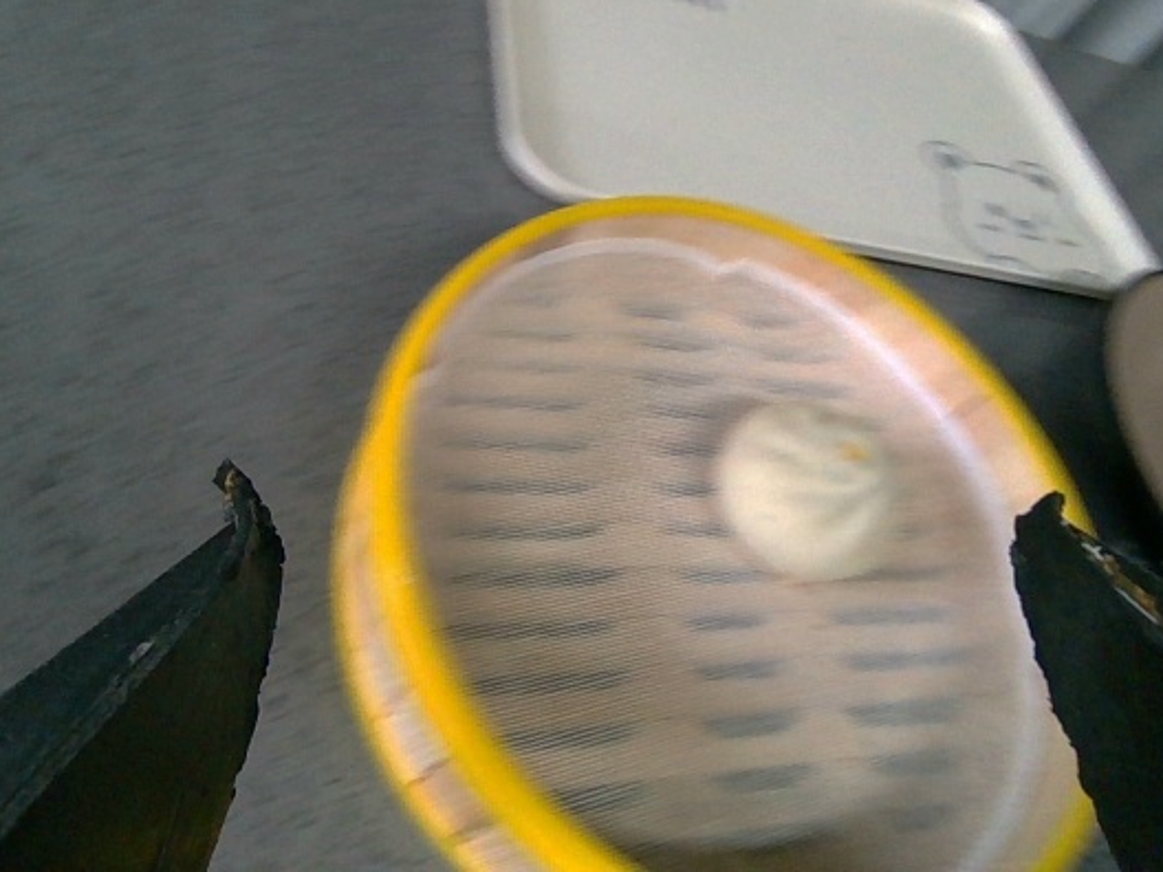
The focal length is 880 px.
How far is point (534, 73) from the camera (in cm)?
43.0
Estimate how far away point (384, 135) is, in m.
0.370
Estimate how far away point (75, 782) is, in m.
0.064
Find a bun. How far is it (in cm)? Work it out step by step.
Location: (805, 489)
Edge pixels: (724, 448), (882, 535)
Size in the image = √((882 - 724)² + (535 - 448)²) = 180 px
Real size ≈ 5.3 cm
Depth = focal length · real size / size in the image = 880 · 5.3 / 180 = 25.9 cm
